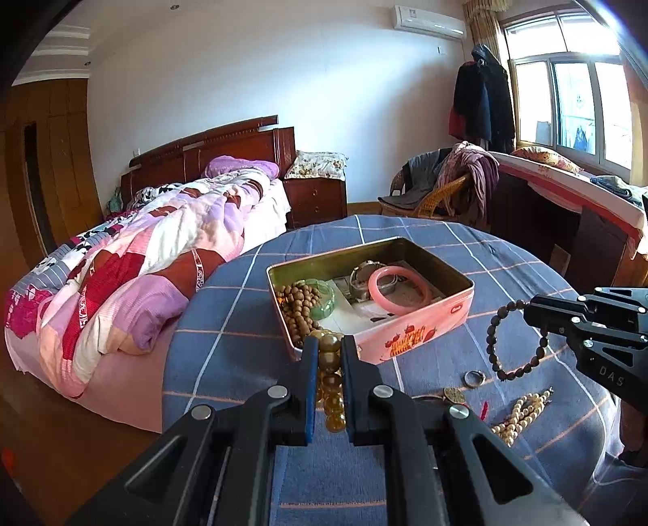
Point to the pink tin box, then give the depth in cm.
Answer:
[404, 331], 20.5 cm

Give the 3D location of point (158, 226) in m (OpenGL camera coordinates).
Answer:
(-0.573, 0.178, -0.696)

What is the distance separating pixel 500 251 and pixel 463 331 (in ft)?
0.73

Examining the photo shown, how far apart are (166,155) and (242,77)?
1.09m

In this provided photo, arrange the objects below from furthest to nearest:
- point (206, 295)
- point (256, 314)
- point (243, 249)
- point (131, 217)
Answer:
point (131, 217)
point (243, 249)
point (206, 295)
point (256, 314)

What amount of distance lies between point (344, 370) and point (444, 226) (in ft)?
1.49

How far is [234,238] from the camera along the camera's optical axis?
769 millimetres

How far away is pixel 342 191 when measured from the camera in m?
2.02

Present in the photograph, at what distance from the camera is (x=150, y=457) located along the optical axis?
4.0 centimetres

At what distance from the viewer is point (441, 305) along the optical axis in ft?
0.69

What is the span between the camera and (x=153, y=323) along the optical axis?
41.1 centimetres

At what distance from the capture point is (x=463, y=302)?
222 millimetres

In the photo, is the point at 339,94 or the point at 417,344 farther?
the point at 339,94

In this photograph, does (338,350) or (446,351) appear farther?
(446,351)

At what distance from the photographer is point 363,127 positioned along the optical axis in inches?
81.16

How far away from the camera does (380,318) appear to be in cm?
26.5

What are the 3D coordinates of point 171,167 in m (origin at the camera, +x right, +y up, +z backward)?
(-1.549, 1.113, -1.953)

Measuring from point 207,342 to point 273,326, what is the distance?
0.252 feet
